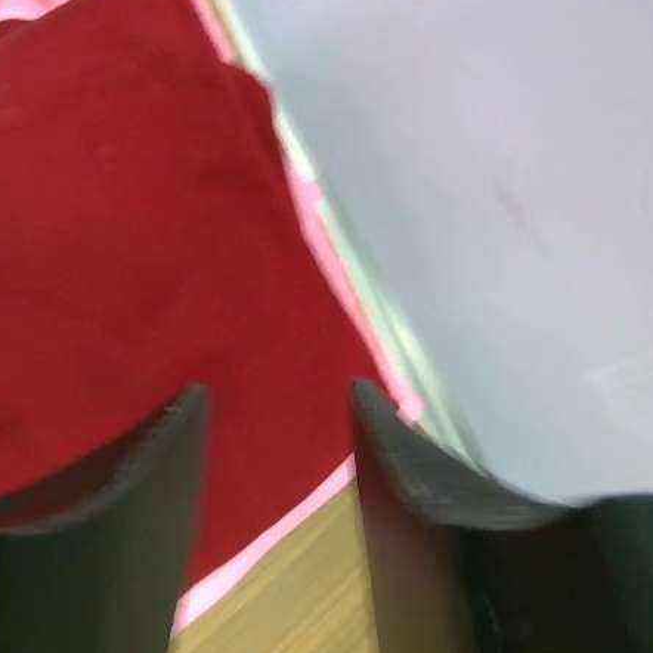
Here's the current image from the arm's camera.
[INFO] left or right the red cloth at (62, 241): left
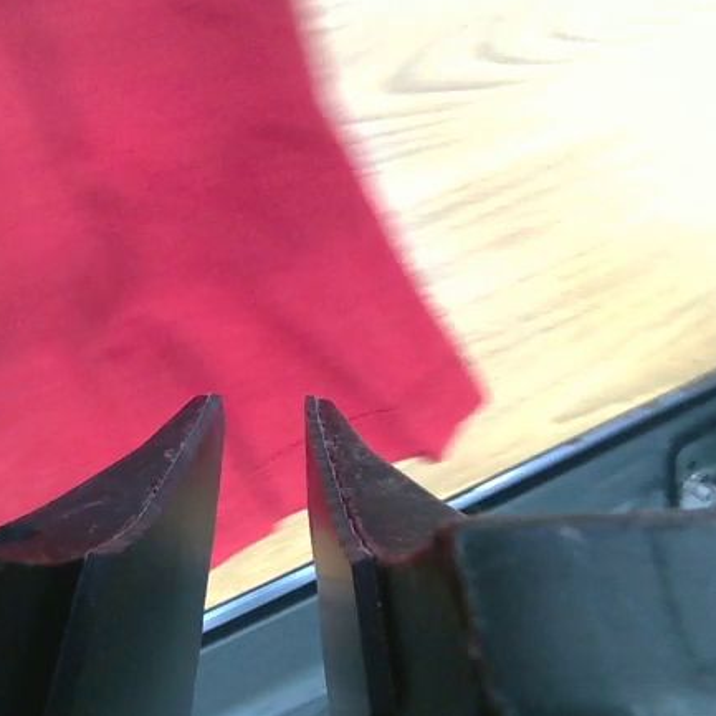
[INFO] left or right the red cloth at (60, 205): left
